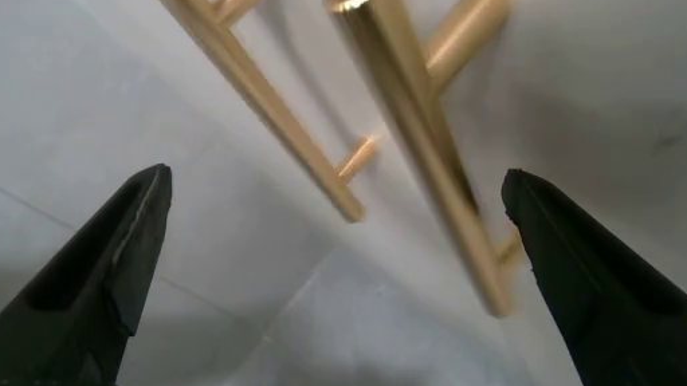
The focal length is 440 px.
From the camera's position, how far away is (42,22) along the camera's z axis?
0.455 metres

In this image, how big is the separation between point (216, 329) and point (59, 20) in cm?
53.1

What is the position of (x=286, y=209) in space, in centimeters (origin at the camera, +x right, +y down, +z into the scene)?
(-9.9, 2.9, 74.4)

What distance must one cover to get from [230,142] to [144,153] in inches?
4.63

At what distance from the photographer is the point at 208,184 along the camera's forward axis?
2.039 feet

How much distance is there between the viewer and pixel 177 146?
0.575 m

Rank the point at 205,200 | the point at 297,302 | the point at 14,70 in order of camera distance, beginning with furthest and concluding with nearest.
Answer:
the point at 297,302
the point at 205,200
the point at 14,70

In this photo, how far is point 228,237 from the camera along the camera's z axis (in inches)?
27.01

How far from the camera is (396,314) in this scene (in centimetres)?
80.5

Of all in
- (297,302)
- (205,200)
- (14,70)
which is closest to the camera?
(14,70)

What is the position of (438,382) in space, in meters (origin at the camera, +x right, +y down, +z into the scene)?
(0.150, 0.305, 0.717)

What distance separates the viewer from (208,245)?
0.666 m

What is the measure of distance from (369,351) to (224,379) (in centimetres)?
28.8

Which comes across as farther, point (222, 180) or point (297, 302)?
point (297, 302)

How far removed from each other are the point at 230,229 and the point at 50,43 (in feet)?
1.139

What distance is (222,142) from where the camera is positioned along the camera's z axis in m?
0.614

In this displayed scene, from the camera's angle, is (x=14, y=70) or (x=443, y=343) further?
(x=443, y=343)

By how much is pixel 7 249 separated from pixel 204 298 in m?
0.290

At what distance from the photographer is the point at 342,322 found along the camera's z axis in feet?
2.746

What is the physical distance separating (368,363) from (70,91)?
62.8 centimetres

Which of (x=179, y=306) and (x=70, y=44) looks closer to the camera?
(x=70, y=44)

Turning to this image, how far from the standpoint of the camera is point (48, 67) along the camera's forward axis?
0.477 m

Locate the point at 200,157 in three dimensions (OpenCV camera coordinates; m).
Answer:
(-0.200, -0.050, 0.597)
